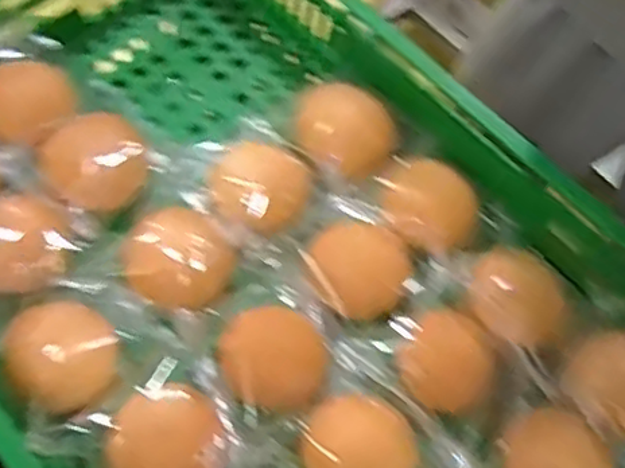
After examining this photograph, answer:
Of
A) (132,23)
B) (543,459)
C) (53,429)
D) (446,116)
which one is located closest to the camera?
(53,429)

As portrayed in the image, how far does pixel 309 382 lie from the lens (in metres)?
0.536

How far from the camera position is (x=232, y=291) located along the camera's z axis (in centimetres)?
56.0

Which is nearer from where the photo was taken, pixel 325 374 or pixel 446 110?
pixel 325 374

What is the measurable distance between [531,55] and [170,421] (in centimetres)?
59.0

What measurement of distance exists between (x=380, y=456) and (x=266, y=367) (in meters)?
0.098

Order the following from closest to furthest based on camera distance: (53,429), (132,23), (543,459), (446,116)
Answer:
(53,429) → (543,459) → (446,116) → (132,23)

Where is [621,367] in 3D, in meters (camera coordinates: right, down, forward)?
(0.214, 0.093, 0.531)

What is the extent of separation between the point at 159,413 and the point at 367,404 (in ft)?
0.462

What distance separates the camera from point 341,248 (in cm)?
61.8

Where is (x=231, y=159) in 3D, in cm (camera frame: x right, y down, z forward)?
(-6.3, -5.8, 58.8)

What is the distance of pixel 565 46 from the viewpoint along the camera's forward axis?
82.6 cm

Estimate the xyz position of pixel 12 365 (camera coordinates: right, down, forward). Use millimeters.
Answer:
(-199, 87, 499)

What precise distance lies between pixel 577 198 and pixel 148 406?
357 mm

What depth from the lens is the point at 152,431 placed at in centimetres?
50.7

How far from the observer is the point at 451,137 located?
2.003 ft

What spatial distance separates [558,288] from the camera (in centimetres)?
58.0

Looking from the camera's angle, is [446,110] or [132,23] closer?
[446,110]

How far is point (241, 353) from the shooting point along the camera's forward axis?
524mm

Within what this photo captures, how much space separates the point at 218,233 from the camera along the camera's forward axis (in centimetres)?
55.7

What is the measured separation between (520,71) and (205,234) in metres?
0.495

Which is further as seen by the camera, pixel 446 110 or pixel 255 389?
pixel 446 110

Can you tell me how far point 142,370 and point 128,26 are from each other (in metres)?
0.350
